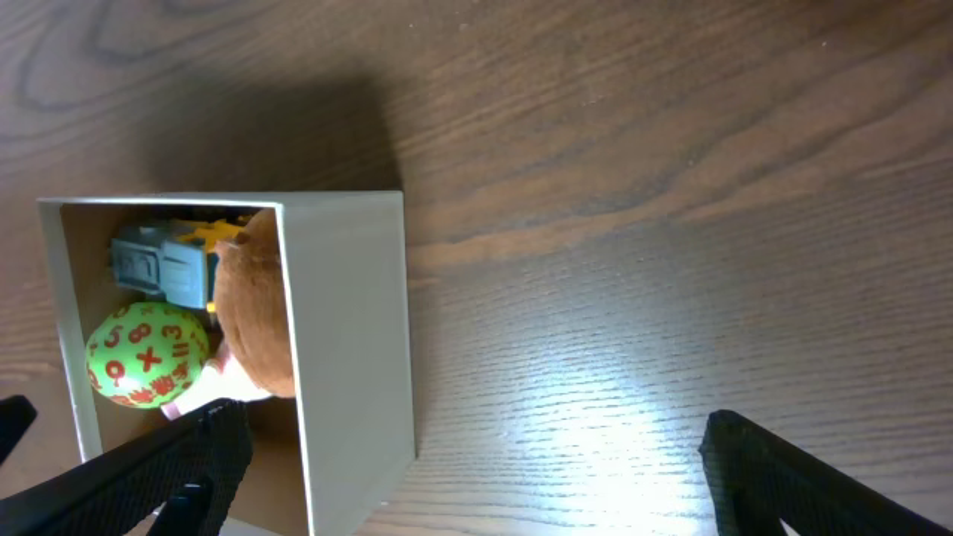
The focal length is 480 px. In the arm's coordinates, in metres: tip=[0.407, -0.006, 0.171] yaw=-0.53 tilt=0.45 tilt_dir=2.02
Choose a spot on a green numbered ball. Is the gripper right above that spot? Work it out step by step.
Green numbered ball: at (146, 347)
Spot straight below the gripper: (598, 274)
Gap right in the image ≈ -0.256 m
Gap up in the image ≈ -0.053 m
Image right, in the arm's axes = (cos(yaw), sin(yaw)) = (cos(-0.53), sin(-0.53)) = (0.863, -0.506)
Image up, in the arm's axes = (-sin(yaw), cos(yaw)) = (0.506, 0.863)
Move = gap right × image right + gap up × image up = -0.256 × (0.863, -0.506) + (-0.053) × (0.506, 0.863) = (-0.248, 0.084) m
Goal = tip + move = (0.407, -0.006) + (-0.248, 0.084) = (0.159, 0.078) m
Distance to move = √((-0.248)² + 0.084²) = 0.262 m
Lined up (within 0.02 m)? 0.262 ≥ 0.02, so no
